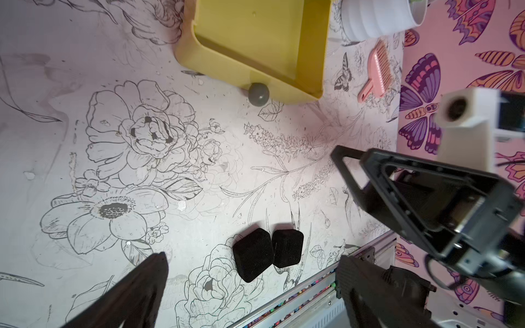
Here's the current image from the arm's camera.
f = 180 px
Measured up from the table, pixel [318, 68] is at 58 millimeters.
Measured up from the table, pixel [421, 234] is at 195 millimeters.
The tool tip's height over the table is 157 millimeters.
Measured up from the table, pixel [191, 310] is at 0 millimeters.
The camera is 231 millimeters above the table.
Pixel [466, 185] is 213 millimeters above the table.
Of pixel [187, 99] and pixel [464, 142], pixel [187, 99] is lower.
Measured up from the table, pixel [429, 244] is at 200 millimeters.
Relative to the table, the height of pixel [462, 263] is 215 millimeters.
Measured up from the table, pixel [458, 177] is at 210 millimeters.
